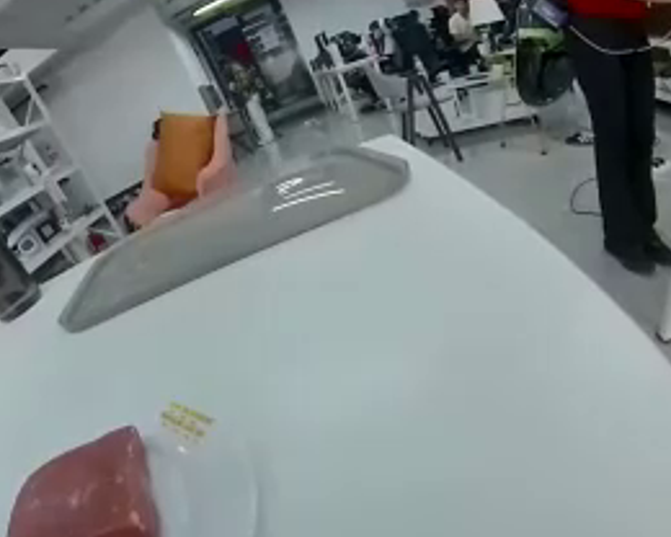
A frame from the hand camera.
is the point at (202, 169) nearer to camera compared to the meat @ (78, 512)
no
